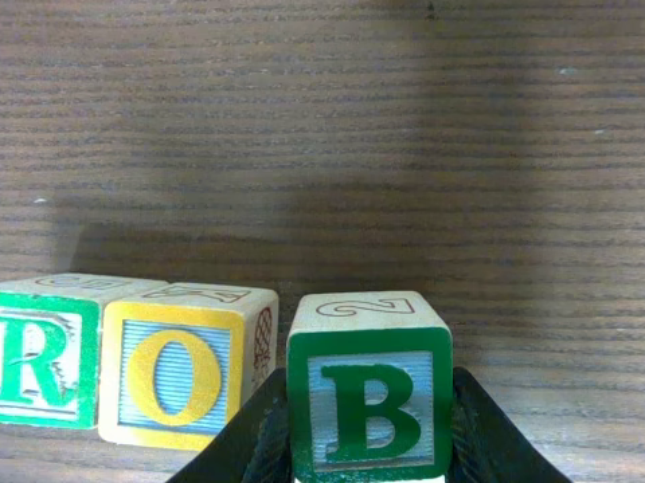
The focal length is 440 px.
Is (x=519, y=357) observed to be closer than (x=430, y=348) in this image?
No

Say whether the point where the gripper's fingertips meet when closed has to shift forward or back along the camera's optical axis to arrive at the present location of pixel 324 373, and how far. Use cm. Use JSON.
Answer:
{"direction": "back", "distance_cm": 1.8}

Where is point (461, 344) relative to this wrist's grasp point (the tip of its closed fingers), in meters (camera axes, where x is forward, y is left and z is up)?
(0.017, -0.029, 0.007)

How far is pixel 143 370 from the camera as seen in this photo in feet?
0.299

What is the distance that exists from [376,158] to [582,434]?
0.297 feet

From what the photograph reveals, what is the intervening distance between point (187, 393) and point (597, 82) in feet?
0.398

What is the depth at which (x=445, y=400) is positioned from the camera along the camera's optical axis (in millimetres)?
77

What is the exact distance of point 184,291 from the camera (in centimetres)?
10.6

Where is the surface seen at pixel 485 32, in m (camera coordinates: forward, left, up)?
(0.108, -0.042, 0.054)

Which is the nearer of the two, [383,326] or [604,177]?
[383,326]

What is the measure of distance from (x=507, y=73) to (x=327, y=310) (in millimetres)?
76

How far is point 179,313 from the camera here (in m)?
0.090

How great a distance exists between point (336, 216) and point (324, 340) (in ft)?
0.147

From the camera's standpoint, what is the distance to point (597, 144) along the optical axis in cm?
10.5

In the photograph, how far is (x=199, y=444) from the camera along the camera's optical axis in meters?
0.067

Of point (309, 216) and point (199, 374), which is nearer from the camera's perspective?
point (199, 374)

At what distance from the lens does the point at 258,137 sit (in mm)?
117

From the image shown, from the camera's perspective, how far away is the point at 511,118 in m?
0.108

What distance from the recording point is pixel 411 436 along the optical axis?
0.077 meters

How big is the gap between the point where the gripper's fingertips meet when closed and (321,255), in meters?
0.038

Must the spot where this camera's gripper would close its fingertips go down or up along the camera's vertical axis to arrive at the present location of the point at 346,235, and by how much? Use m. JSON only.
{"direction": "up", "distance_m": 0.035}

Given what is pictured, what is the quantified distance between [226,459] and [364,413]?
2.4 cm

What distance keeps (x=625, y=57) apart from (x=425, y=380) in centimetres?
9.6

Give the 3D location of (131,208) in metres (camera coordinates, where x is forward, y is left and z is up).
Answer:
(0.122, 0.051, 0.009)

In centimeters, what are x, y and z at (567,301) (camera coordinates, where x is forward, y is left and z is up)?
(10.8, -6.4, -1.6)
